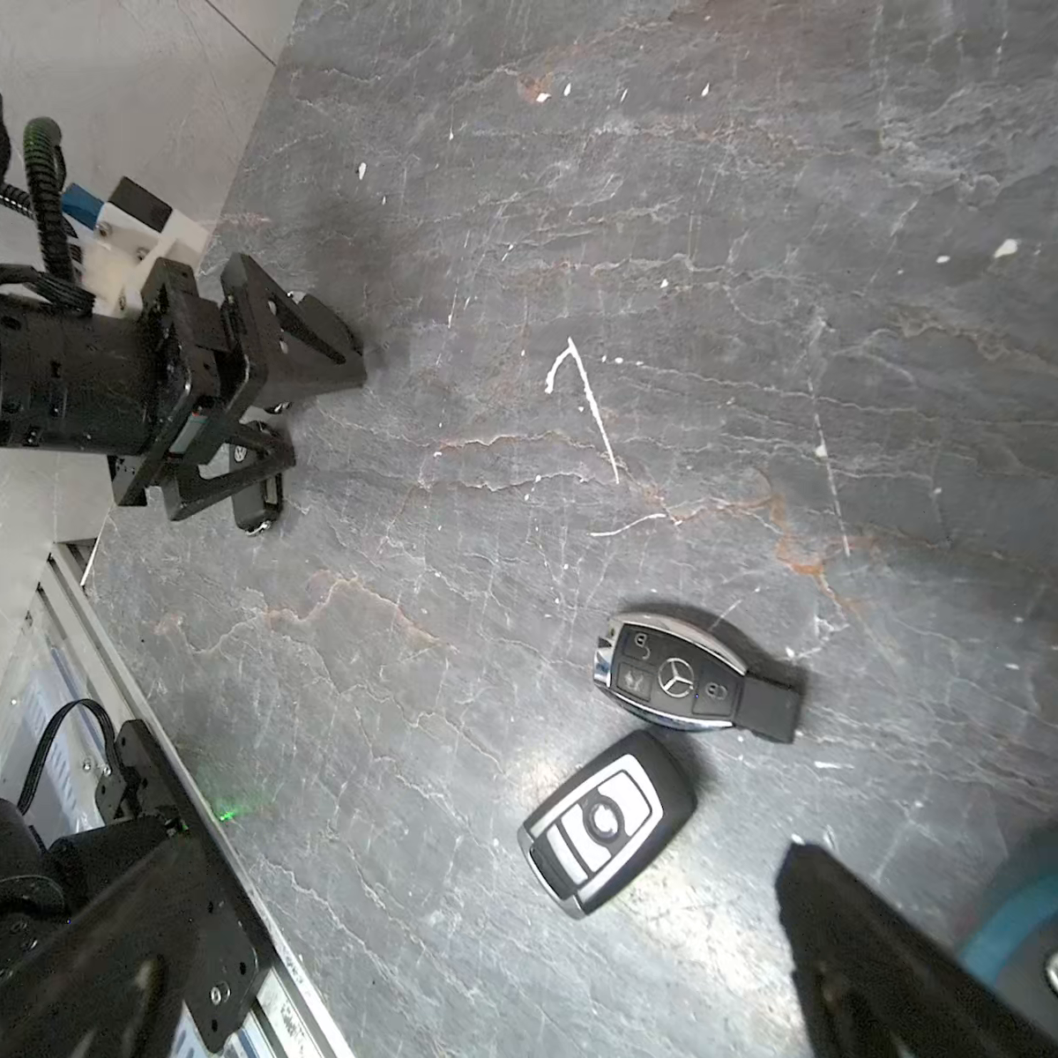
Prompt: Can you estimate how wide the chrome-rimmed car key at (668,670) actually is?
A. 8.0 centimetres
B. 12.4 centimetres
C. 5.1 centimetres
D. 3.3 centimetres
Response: D

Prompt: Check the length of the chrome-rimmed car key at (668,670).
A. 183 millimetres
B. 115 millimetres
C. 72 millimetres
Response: C

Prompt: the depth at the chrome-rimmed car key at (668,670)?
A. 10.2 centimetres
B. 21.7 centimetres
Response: B

